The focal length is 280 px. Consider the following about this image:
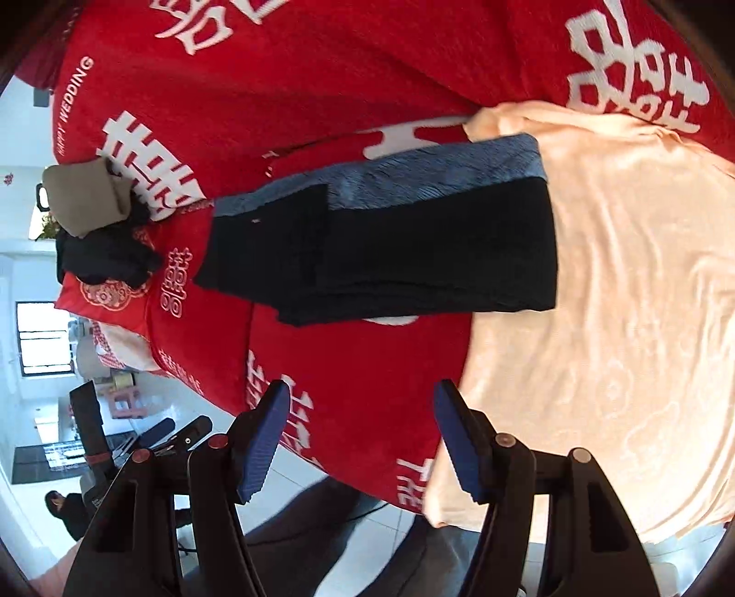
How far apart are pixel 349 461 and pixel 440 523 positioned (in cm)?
14.4

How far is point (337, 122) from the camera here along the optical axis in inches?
12.16

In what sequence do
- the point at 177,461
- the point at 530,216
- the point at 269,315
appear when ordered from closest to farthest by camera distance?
the point at 177,461 → the point at 530,216 → the point at 269,315

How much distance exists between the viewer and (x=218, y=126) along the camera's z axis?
0.33 metres

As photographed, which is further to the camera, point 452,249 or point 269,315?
point 269,315

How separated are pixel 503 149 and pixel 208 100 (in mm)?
392

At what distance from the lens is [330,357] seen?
0.34 metres

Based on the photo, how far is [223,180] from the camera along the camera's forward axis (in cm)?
47.2

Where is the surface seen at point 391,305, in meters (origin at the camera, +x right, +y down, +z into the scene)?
(0.030, -0.006, 0.276)

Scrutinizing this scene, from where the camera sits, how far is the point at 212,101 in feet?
0.92

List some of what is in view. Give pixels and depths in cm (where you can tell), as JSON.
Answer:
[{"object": "black garment", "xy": [105, 257]}, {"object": "pants", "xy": [413, 247], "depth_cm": 24.8}, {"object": "peach blanket", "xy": [620, 298]}]

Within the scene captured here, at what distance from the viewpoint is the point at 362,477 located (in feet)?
1.04

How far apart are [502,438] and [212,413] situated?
5.414ft

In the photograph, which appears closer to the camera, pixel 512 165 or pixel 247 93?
pixel 512 165

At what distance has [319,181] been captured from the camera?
34.6 centimetres

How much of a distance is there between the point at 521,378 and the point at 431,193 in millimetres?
190

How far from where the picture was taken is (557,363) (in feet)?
0.66

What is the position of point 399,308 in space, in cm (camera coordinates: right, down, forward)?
(3.8, -0.3, 27.3)
